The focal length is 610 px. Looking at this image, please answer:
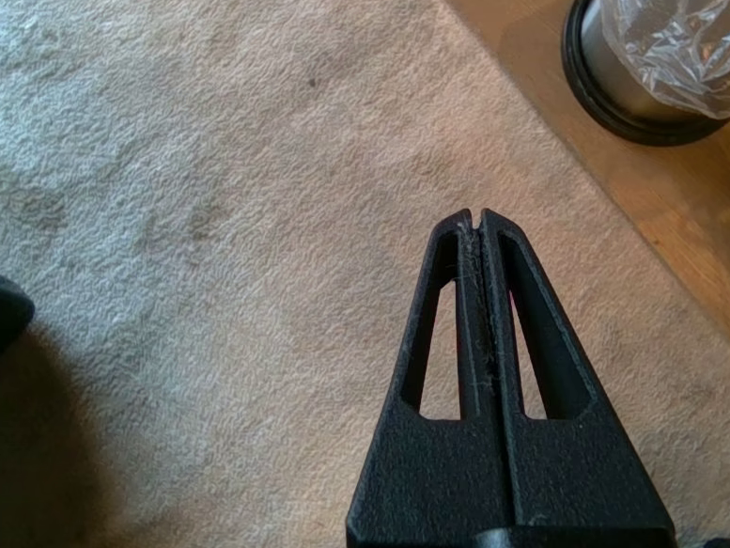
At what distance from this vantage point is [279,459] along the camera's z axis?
666mm

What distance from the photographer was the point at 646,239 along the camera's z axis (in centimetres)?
66.8

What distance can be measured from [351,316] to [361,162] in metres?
0.173

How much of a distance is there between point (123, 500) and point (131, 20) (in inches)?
21.01

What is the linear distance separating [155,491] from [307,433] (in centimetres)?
16.8

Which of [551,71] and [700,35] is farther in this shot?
[551,71]

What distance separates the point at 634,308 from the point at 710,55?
0.320 m

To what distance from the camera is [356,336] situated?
0.675 meters

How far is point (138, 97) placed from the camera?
2.367 feet

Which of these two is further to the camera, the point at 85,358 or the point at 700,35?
the point at 85,358

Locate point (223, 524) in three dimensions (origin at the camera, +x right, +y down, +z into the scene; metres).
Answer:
(-0.145, 0.262, 0.663)

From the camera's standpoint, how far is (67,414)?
687mm

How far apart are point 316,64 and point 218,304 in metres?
0.293

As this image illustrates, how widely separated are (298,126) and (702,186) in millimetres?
467

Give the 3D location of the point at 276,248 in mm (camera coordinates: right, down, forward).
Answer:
(-94, -27, 691)

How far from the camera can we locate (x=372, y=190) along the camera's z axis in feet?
2.271

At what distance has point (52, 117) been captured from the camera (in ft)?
2.380

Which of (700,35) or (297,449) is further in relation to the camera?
(297,449)

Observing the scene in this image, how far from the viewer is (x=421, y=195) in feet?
2.259

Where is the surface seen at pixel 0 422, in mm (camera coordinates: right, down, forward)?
(-382, 157, 691)

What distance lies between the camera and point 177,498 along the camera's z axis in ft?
2.195
